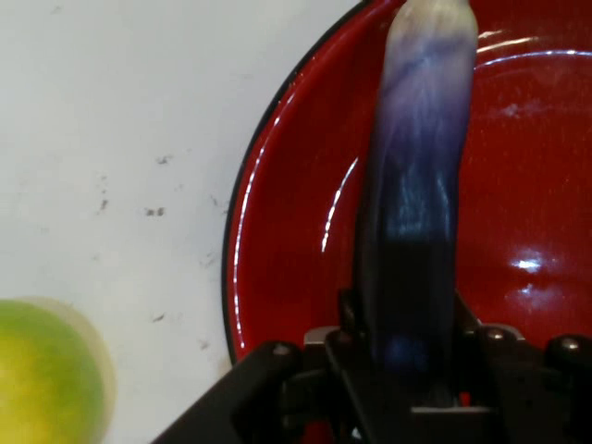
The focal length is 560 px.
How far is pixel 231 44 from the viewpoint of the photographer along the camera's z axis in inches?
10.13

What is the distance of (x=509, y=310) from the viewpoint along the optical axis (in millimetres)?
222

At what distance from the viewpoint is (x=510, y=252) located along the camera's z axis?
0.224 meters

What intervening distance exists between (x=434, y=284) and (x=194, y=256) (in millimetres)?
130

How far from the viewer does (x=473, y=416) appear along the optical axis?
0.107 meters

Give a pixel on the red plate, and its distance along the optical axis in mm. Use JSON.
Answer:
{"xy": [296, 232], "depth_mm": 233}

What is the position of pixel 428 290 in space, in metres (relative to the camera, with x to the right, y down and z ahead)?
(0.036, 0.019, 0.153)

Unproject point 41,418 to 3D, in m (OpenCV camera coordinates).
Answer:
(-0.090, 0.070, 0.199)

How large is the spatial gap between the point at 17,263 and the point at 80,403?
0.089 m

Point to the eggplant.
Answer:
(416,185)

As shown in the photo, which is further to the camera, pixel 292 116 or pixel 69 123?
pixel 69 123

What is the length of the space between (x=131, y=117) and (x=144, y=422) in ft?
0.458

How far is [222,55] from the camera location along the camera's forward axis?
258 millimetres

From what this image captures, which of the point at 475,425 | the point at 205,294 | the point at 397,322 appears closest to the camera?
the point at 475,425

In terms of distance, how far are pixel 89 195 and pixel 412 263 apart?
0.565 ft

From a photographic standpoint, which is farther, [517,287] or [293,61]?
[293,61]

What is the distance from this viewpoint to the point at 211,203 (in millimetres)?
253

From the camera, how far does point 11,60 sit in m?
0.279

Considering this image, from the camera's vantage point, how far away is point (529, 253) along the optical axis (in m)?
0.222
